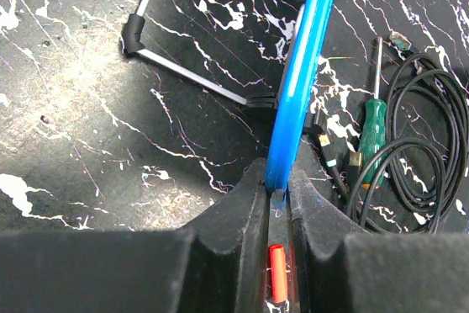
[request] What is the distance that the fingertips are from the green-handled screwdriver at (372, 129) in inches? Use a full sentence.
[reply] Distance from the claw tips to the green-handled screwdriver at (372, 129) is estimated at 8.7 in.
